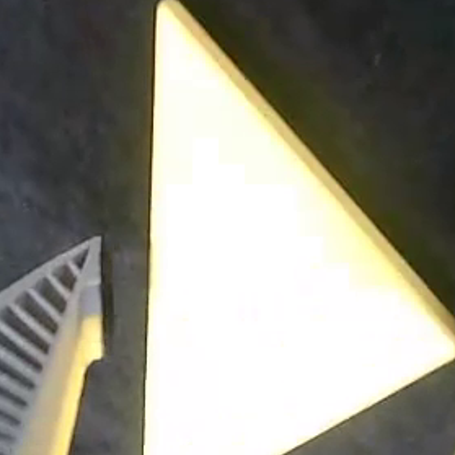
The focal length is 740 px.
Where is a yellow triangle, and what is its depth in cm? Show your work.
Pixel: (248, 289)
Opposite edges: (149, 262), (412, 269)
Span in the image = √((412 − 149)² + (269 − 262)²) = 263 px
Actual span ≈ 3.9 cm
Distance from the camera = focal length × actual span / span in the image = 740 × 3.9 / 263 = 11.0 cm
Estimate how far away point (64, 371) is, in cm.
10.4
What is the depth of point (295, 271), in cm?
11.2
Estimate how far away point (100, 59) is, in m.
0.111
